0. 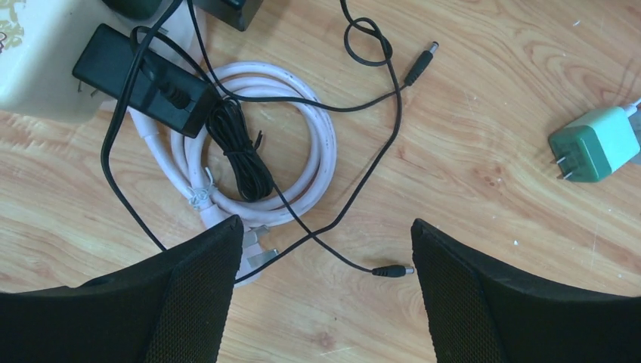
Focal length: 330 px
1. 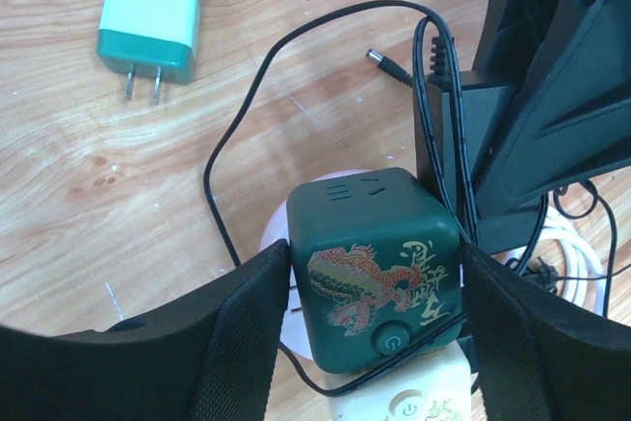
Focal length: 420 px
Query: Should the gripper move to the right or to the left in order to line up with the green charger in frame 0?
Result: right
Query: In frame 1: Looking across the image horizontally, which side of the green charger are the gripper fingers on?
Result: right
